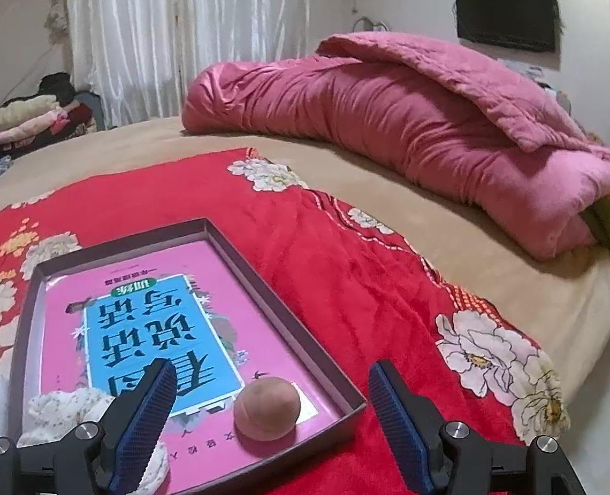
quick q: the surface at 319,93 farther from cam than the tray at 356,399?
Yes.

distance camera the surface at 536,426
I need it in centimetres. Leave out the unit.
19.6

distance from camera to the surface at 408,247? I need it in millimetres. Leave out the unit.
392

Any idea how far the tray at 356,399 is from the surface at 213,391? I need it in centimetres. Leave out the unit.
10.1

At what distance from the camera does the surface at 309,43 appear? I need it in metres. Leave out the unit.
2.870

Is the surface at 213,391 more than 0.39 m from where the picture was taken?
No.

